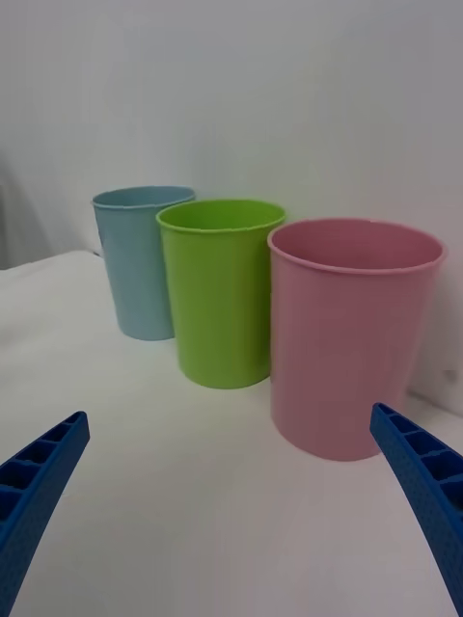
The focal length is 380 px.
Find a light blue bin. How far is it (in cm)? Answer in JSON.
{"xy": [140, 265], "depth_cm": 55.6}
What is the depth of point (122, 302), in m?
0.609
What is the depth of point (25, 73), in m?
0.931
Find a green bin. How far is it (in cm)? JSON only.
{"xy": [220, 294], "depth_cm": 44.2}
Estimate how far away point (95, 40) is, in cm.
68.7
